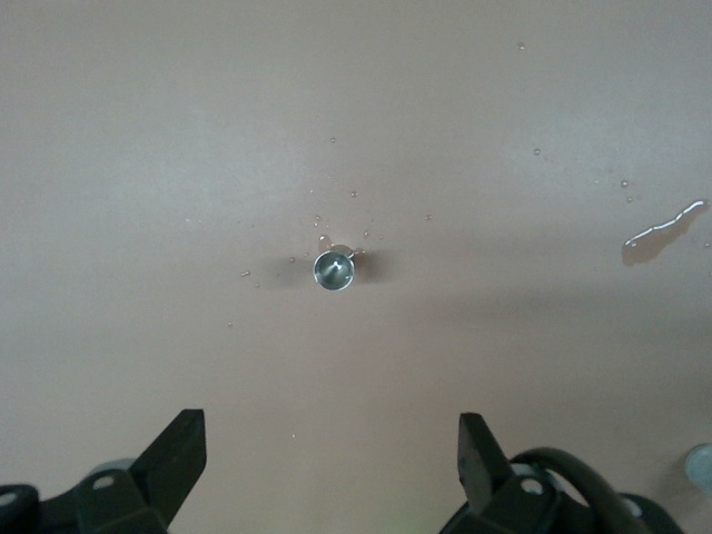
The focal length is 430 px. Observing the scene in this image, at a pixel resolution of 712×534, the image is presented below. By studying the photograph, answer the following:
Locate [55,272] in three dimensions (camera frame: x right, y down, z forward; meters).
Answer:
(-0.454, 0.000, 0.637)

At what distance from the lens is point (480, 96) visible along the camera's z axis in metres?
0.59

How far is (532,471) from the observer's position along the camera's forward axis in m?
0.16

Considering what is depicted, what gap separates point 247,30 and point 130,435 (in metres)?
0.63

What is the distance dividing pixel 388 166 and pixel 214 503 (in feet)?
1.95

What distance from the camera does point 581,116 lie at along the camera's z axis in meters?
0.59

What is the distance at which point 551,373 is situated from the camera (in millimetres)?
649

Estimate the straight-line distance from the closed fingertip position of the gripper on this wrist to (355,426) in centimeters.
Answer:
53.2

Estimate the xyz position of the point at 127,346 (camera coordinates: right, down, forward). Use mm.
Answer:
(-353, 114, 653)

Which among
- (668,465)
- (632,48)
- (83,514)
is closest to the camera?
(83,514)

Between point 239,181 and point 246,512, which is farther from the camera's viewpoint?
point 246,512

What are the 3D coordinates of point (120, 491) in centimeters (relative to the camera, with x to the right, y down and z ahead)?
(-5.6, 5.2, 10.1)

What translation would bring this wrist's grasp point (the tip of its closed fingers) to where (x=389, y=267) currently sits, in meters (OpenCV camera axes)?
(0.055, -0.068, 0.464)

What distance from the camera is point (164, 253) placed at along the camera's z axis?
630mm

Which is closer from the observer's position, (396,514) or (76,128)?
(76,128)

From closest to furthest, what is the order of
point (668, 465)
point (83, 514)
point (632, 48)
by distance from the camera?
1. point (83, 514)
2. point (632, 48)
3. point (668, 465)

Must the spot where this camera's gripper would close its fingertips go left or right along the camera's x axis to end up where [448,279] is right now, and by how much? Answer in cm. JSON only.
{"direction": "right", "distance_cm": 14.1}

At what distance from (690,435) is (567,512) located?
75.2cm

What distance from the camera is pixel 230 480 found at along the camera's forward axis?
0.68 m

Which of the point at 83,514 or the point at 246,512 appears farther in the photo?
the point at 246,512

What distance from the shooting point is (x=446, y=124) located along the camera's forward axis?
0.60 m

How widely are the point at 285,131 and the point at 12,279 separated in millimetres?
466

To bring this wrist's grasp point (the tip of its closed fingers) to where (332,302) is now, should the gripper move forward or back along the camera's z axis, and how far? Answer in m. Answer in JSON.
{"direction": "forward", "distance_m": 0.473}

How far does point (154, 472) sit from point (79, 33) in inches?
27.06

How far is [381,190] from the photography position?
61.2 centimetres

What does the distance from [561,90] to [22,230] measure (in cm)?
79.6

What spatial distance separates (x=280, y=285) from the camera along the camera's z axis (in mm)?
634
